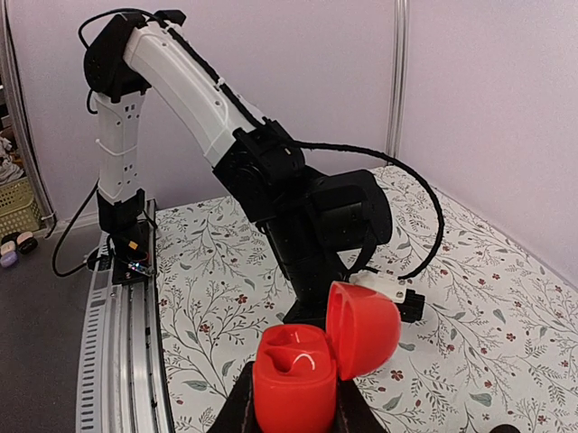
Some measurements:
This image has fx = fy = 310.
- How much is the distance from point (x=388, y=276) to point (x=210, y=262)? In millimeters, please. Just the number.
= 334
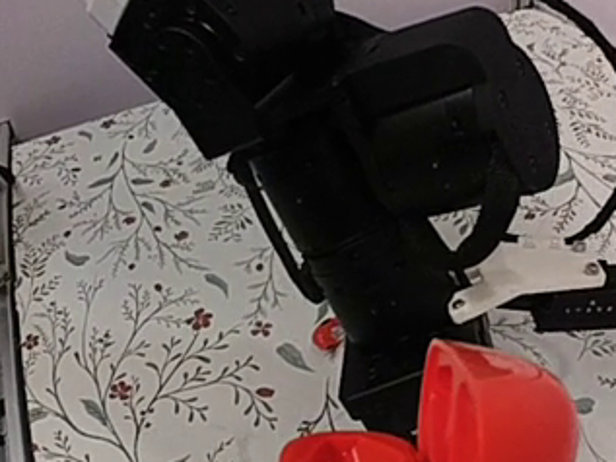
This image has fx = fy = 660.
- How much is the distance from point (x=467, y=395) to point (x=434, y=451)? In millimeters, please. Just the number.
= 11
